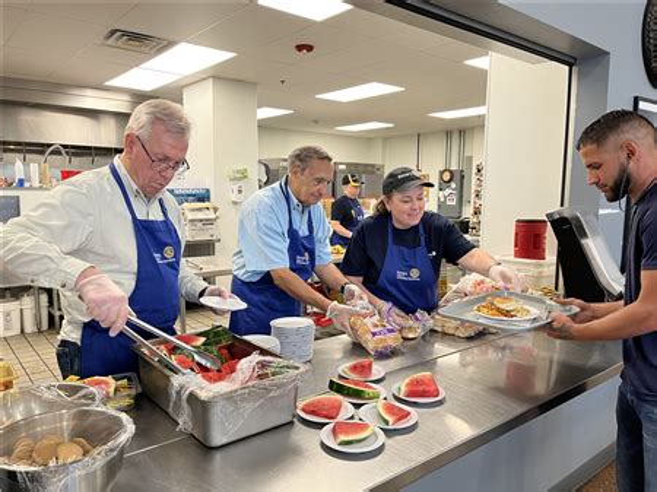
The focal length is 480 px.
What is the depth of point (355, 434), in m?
1.257
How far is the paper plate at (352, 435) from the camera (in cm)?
123.6
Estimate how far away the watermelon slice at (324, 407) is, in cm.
140.6
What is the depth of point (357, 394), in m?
1.500
